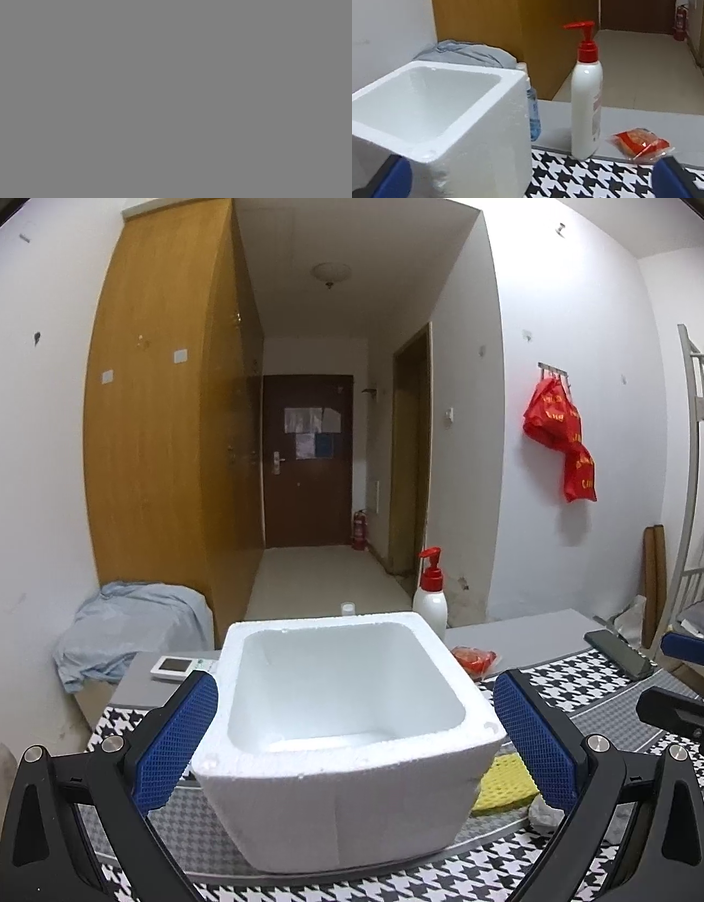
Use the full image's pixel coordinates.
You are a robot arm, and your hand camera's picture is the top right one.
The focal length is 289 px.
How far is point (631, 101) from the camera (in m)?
2.02
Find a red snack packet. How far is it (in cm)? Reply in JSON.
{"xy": [641, 143], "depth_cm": 39.1}
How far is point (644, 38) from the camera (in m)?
3.38
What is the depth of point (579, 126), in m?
0.39
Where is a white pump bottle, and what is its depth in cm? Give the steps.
Position in the image: (586, 117)
Opposite edges: (571, 91), (602, 89)
Span in pixels = √((602 − 571)² + (91 − 89)²) = 31 px
Actual span ≈ 4.2 cm
Distance = focal length × actual span ÷ span in pixels = 289 × 4.2 ÷ 31 = 39.2 cm
